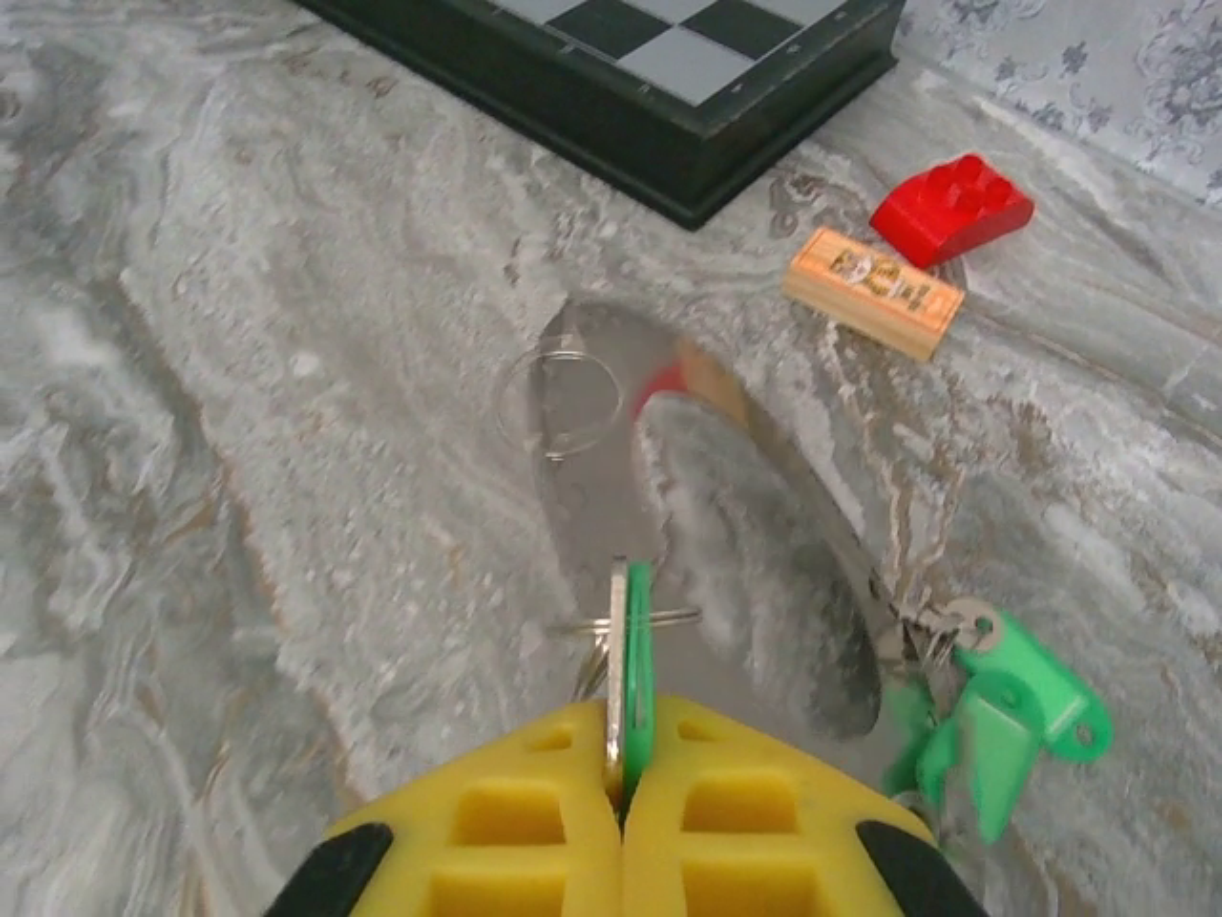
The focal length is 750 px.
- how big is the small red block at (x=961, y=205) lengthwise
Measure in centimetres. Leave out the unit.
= 5.4
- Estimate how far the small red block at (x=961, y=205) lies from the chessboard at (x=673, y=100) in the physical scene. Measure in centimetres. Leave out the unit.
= 12.1
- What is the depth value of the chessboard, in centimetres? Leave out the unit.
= 28.1
